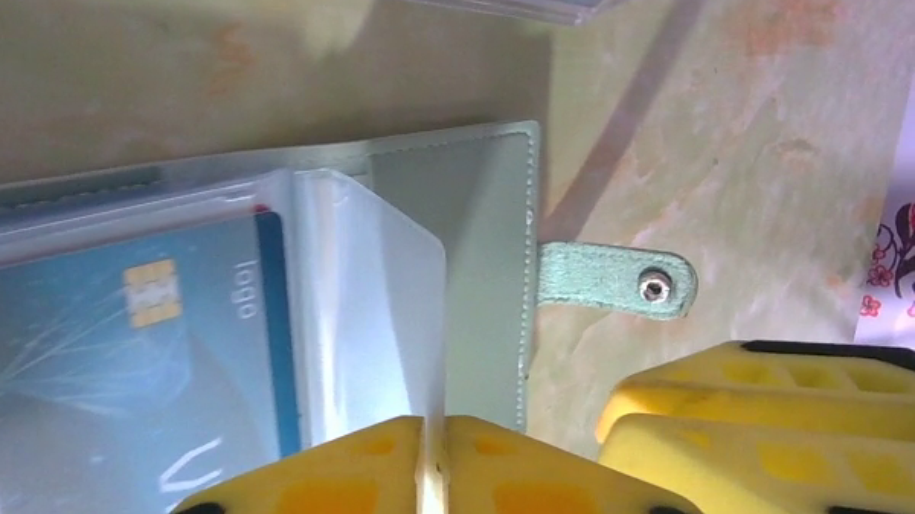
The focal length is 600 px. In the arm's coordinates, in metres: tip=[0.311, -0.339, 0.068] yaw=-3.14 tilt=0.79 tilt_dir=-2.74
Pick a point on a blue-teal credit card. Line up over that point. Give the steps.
Blue-teal credit card: at (130, 365)
Spot straight below the gripper: (297, 326)
Gap right in the image ≈ -0.033 m
Gap up in the image ≈ 0.002 m
Image right, in the arm's axes = (cos(yaw), sin(yaw)) = (cos(-3.14), sin(-3.14)) = (-1.000, -0.002)
Image up, in the arm's axes = (-sin(yaw), cos(yaw)) = (0.002, -1.000)
Move = gap right × image right + gap up × image up = -0.033 × (-1.000, -0.002) + 0.002 × (0.002, -1.000) = (0.033, -0.002) m
Goal = tip + move = (0.311, -0.339) + (0.033, -0.002) = (0.344, -0.341) m
Distance to move = √(0.033² + (-0.002)²) = 0.033 m
Lined up before the move (within 0.02 m)? 0.033 ≥ 0.02, so no
